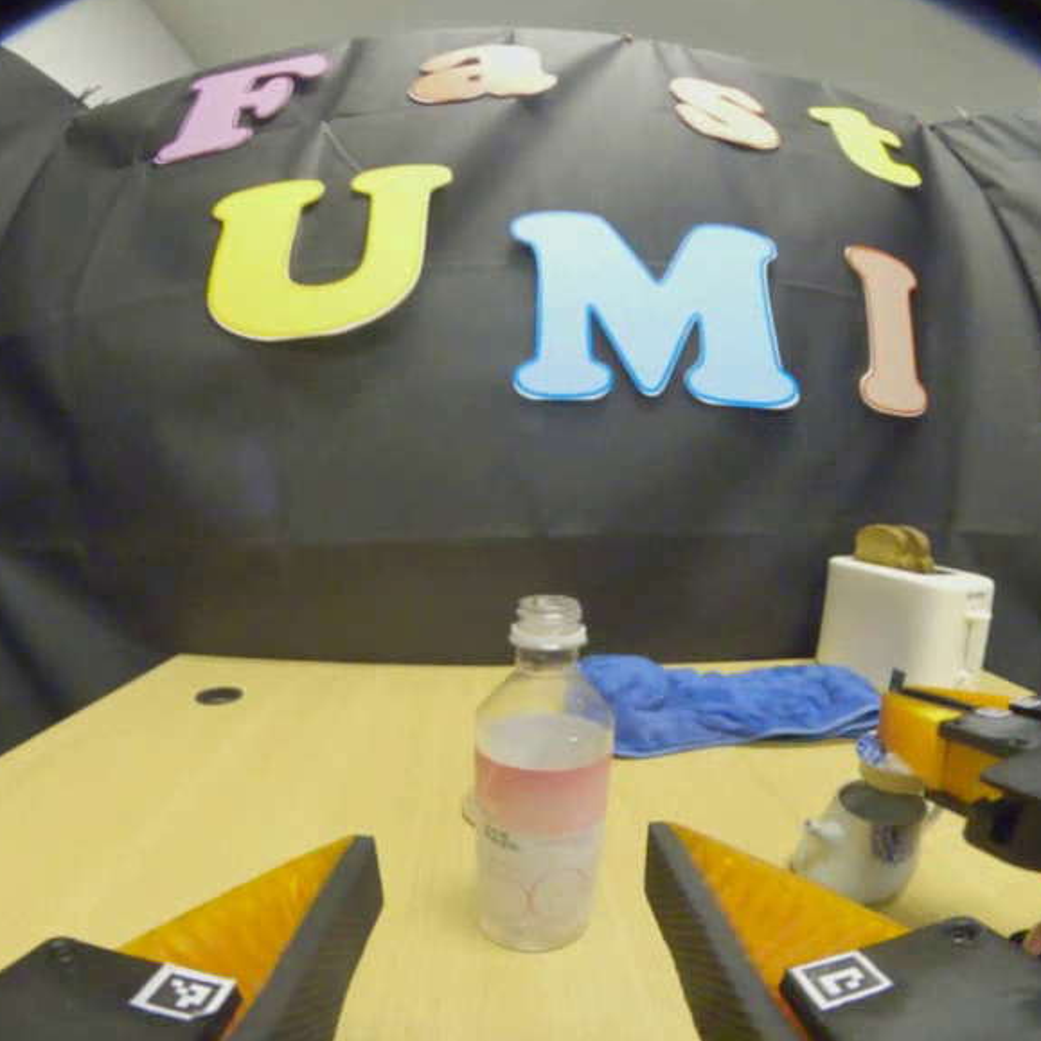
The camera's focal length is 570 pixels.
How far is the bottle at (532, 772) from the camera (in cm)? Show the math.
Real size ≈ 6.1 cm
Edges: (473, 766), (607, 781)
Apparent size = √((607 - 473)² + (781 - 766)²) = 135 px
Distance = focal length × real size / apparent size = 570 × 6.1 / 135 = 25.8 cm
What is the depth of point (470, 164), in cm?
60.4
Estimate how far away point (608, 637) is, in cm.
74.4
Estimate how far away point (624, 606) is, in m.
0.735
